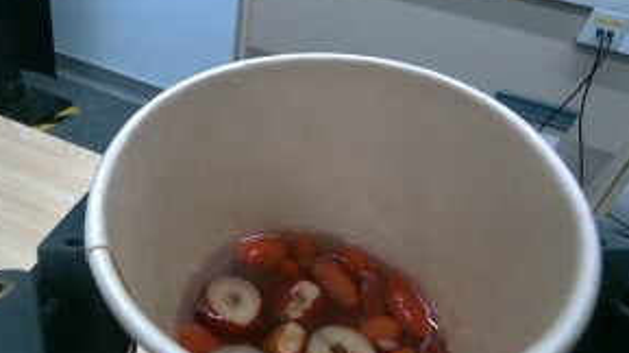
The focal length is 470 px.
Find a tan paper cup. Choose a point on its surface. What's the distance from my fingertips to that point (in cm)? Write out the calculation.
Where the fingertips would meet: at (307, 186), depth ~ 11.2 cm
Tan paper cup: at (347, 144), depth ~ 12.2 cm
Forward = object depth - fingertip depth = 12.2 - 11.2 = 1.0 cm
Right of the fingertips ~ 1.1 cm
Down from the fingertips ~ -1.0 cm
Total distance = sqrt(forward**2 + right**2 + down**2) = sqrt(1.0**2 + 1.1**2 + (-1.0)**2) = 1.8 cm
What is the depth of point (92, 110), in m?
1.736
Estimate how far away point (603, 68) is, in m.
1.160
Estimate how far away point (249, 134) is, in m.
0.115
